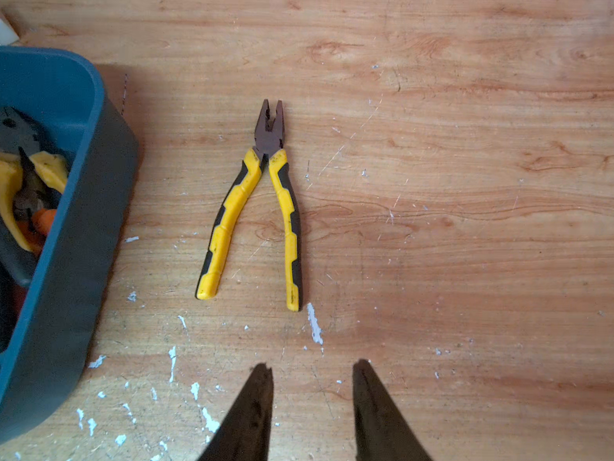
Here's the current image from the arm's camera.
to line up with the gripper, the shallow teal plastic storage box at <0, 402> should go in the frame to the right.
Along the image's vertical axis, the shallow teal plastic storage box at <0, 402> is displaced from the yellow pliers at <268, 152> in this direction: down.
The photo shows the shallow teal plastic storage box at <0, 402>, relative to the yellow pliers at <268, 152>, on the left.
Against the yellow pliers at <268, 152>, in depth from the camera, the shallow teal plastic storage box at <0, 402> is closer.
